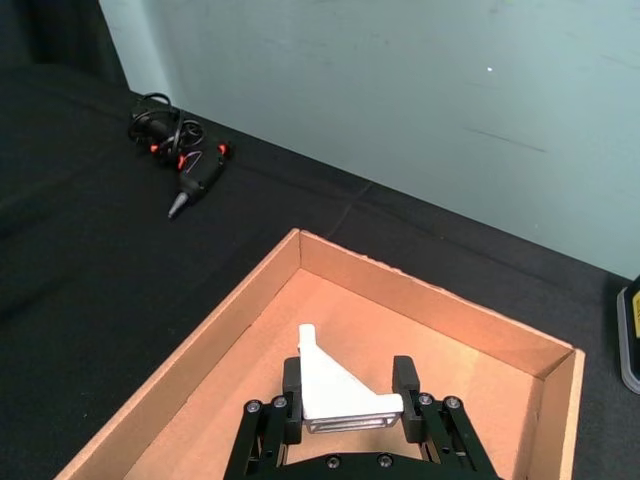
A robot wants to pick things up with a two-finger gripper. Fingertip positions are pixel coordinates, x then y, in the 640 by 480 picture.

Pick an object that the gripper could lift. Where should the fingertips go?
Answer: [[156, 163], [217, 135]]

